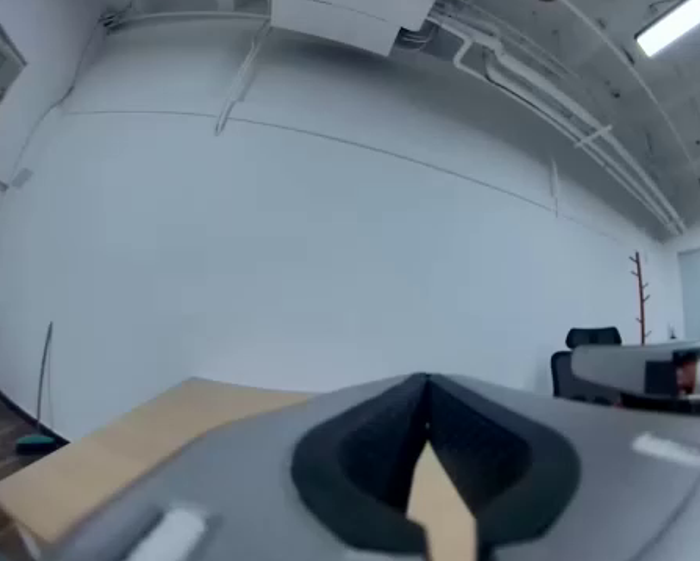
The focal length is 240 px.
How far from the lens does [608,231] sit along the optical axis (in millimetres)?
1576

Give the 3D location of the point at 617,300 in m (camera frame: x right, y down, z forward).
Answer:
(2.740, 0.287, 1.484)

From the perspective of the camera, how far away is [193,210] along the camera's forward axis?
43.67 inches

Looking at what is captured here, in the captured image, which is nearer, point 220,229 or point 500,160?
point 220,229

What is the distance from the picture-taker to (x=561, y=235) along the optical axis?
4.728ft

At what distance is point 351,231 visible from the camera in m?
1.210

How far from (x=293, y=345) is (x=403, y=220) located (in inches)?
33.53

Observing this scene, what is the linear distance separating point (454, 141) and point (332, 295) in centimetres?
134.1

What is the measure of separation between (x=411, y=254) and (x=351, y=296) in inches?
15.48

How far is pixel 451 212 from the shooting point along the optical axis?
1.306 m

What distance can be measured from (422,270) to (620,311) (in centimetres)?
247.0

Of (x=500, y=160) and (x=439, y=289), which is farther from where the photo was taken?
(x=500, y=160)

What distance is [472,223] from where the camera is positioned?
1.317 metres

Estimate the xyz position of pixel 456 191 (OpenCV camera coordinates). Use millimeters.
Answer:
(663, -570, 1333)

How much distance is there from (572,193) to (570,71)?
1.174 meters

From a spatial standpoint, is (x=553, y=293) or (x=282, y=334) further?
(x=553, y=293)

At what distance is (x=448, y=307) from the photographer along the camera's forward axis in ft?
4.024

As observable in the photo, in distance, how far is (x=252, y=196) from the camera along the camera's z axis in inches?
45.66

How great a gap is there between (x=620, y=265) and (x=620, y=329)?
2.513 feet

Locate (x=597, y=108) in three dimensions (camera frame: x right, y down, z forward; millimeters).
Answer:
(2026, -1492, 993)

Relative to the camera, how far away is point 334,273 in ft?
3.847
